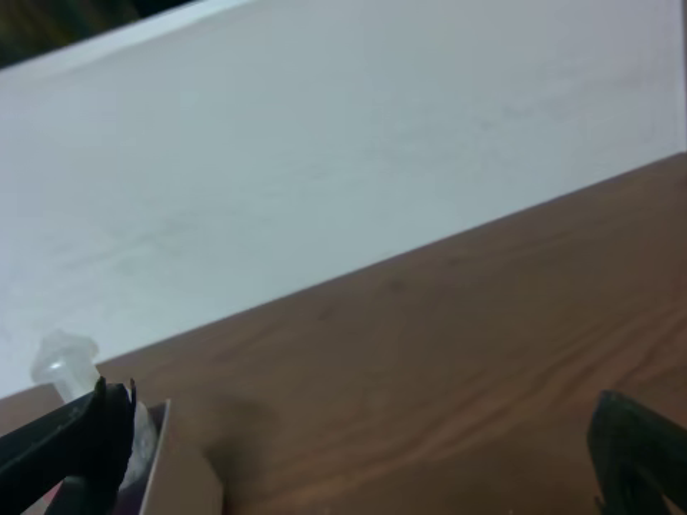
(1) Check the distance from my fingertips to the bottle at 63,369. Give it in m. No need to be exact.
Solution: I estimate 0.23 m.
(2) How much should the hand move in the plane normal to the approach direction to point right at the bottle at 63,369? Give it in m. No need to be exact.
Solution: It's 0.16 m to the left and 0.09 m down.
